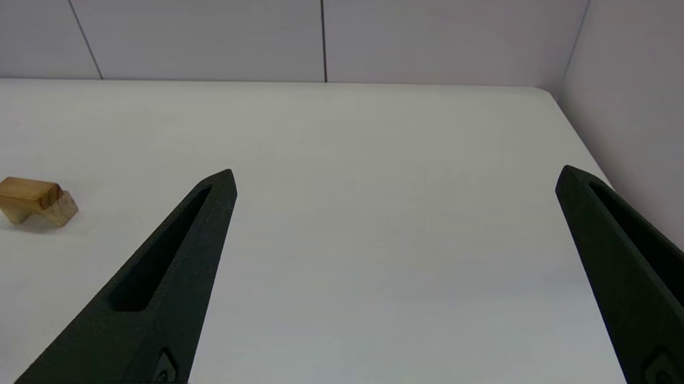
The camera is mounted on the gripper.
Depth to the point at (592, 309), please.
~344 mm
What's the depth to the point at (510, 147)?
~542 mm
Let me check the distance from the point at (614, 278) to the point at (644, 87).
~477 mm
How far does the point at (614, 278) lie from the point of view of this shot?
~91 mm
Tell me the distance from the viewpoint to the point at (426, 344).
~324 mm
Q: distance between the point at (592, 309) and the point at (582, 230)?
~296 mm
The point at (582, 230) or the point at (644, 87): which one is farther away from the camera?
The point at (644, 87)
